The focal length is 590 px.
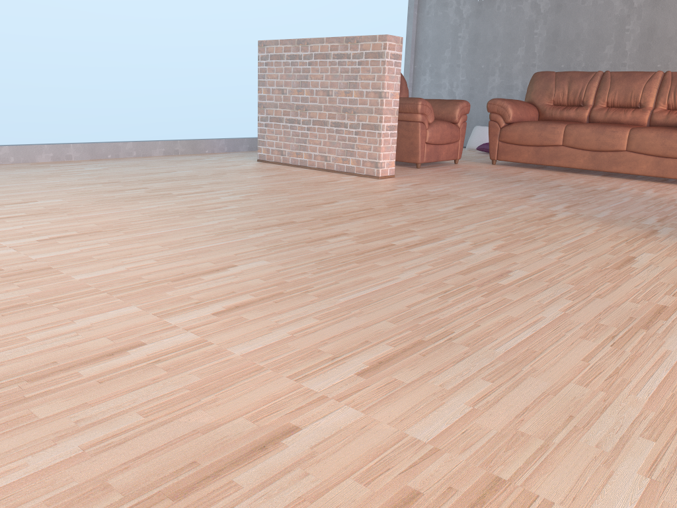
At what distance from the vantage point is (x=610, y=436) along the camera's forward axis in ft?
3.61

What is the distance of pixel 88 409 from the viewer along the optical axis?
3.69 feet

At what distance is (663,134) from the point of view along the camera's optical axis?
4.90 metres

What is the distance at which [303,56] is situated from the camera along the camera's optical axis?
485 centimetres

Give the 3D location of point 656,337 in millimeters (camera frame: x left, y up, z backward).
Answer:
(-867, -226, -1597)

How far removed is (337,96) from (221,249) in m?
2.70

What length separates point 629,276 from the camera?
217cm

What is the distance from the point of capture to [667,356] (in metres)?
1.47

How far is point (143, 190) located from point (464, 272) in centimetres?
225

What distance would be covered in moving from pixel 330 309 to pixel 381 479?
78 cm

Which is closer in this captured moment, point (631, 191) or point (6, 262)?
point (6, 262)

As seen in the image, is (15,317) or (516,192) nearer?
(15,317)

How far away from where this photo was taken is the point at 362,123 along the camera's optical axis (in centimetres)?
456

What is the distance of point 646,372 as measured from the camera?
1.38 meters

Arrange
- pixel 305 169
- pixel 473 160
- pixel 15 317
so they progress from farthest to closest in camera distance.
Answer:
pixel 473 160 > pixel 305 169 > pixel 15 317

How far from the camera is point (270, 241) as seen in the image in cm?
248

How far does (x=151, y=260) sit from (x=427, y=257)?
1.05 meters

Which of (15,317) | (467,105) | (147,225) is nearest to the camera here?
(15,317)

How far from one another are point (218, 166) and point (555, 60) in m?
4.49

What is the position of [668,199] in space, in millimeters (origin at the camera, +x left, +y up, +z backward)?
(-2308, 381, -4098)

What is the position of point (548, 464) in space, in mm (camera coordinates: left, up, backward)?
(-362, -362, -1011)

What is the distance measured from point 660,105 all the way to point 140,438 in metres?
5.84

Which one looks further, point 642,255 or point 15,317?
point 642,255
